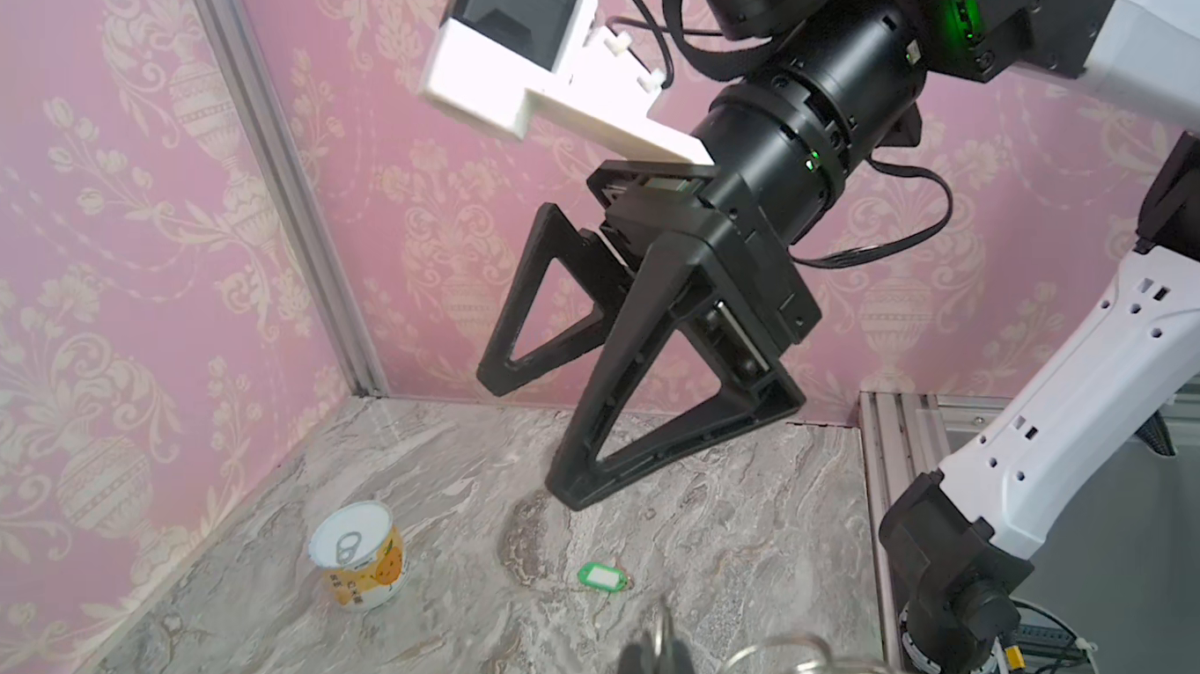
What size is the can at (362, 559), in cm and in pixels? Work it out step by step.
True size ≈ 9.5 cm
Opposite edges: (336, 511), (385, 601)
Size in the image = √((385 - 336)² + (601 - 511)²) = 102 px
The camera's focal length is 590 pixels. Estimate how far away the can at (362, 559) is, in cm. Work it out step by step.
Distance from the camera = focal length · true size / size in the image = 590 · 9.5 / 102 = 55.0 cm
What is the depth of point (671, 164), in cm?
20.8
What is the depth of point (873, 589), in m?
0.531
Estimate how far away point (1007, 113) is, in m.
0.570
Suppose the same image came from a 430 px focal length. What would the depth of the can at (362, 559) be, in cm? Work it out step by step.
Distance from the camera = focal length · true size / size in the image = 430 · 9.5 / 102 = 40.0 cm
